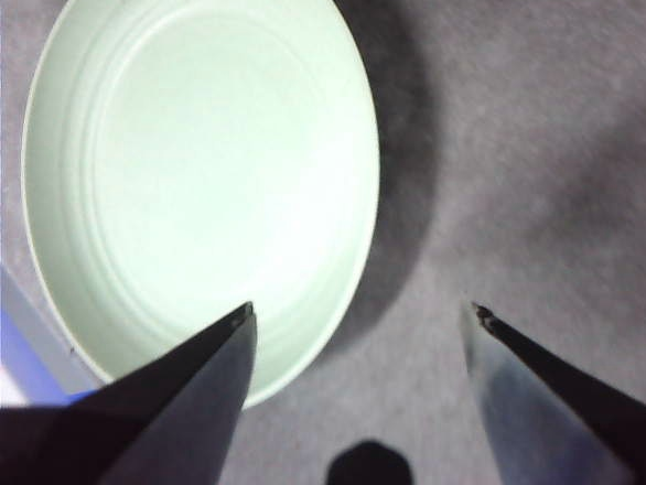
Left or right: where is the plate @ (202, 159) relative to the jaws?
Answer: left
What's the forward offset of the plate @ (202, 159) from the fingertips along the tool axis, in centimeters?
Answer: 12.8
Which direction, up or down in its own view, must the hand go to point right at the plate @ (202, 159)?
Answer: up
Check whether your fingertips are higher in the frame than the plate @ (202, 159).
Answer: no
